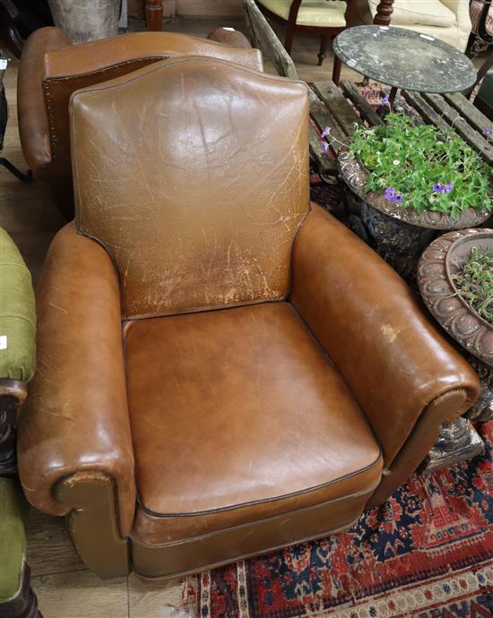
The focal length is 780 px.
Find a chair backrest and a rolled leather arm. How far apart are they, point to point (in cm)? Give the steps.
Chair backrest: at (193, 182), depth ≈ 176.6 cm
Rolled leather arm: at (77, 380), depth ≈ 147.0 cm
Difference across the image ≈ 46.7 cm
Depth difference = 176.6 - 147.0 = 29.6 cm
Distance = √(difference across the image² + depth difference²) = √(46.7² + 29.6²) = 55.3 cm
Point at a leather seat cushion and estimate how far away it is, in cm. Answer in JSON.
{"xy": [237, 422], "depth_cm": 163.3}
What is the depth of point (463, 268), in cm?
175.4
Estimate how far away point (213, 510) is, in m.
1.53
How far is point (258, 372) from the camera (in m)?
1.74
